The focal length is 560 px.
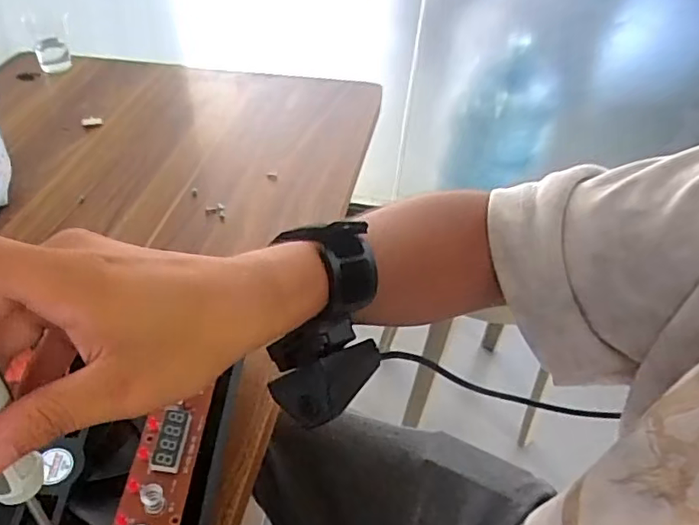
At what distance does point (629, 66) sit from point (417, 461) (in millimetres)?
1217

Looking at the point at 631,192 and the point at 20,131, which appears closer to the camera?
the point at 631,192

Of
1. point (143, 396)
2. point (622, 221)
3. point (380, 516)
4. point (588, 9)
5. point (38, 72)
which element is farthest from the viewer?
point (588, 9)

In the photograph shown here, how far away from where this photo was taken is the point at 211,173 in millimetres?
637

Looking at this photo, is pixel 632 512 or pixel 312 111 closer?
pixel 632 512

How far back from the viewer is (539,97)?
4.985 feet

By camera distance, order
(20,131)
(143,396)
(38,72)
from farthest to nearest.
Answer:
(38,72) > (20,131) > (143,396)

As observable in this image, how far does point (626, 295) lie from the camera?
1.079 ft

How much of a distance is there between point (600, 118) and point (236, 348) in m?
1.485

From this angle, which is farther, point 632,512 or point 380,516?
point 380,516

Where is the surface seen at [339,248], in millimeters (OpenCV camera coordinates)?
(-8, -6, 279)

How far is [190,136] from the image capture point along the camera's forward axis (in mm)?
696

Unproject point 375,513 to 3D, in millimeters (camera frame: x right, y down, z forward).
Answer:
(21, 240, 530)

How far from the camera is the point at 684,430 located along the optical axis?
0.265 metres

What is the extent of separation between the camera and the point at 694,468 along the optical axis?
0.853 ft

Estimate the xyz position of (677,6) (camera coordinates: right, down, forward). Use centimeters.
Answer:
(64.1, -51.0, 134.9)

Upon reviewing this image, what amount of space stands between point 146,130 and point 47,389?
60.2 centimetres

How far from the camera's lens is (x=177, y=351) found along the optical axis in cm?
19.7

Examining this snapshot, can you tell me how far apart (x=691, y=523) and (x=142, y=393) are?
0.747 ft

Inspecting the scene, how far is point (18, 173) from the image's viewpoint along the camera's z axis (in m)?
0.629

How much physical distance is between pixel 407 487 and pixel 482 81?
45.71 inches

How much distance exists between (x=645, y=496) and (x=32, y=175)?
2.210 feet

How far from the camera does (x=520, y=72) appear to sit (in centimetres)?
148.8
